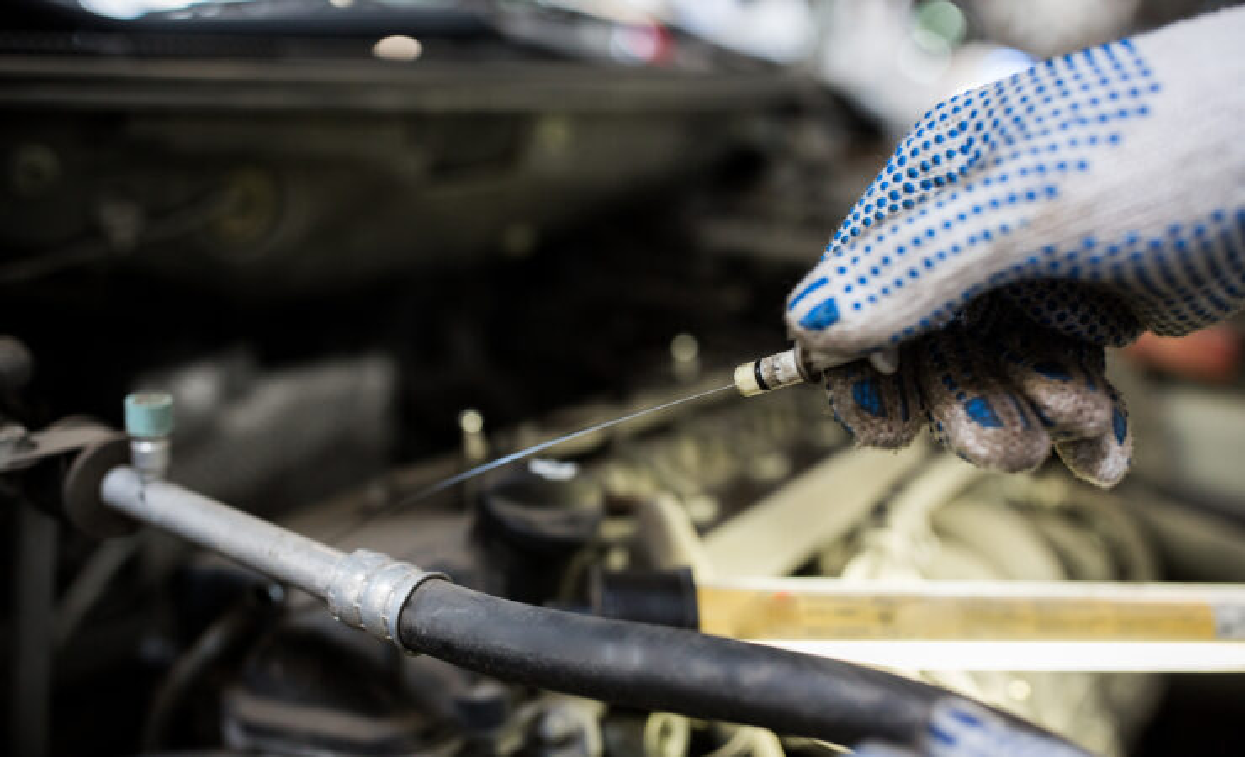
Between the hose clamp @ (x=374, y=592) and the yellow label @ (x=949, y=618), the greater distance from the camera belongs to the yellow label.
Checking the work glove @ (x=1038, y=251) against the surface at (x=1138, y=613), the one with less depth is the work glove @ (x=1038, y=251).
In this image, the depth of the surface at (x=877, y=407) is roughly 310 millimetres.
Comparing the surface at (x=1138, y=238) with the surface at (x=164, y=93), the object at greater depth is the surface at (x=164, y=93).
